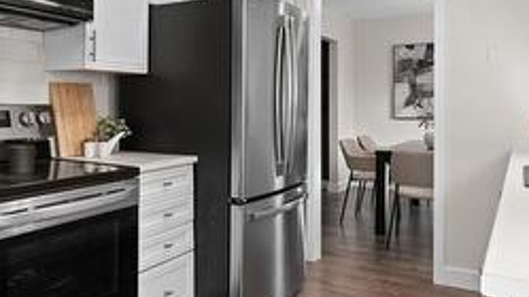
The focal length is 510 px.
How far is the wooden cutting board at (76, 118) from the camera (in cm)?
270.9
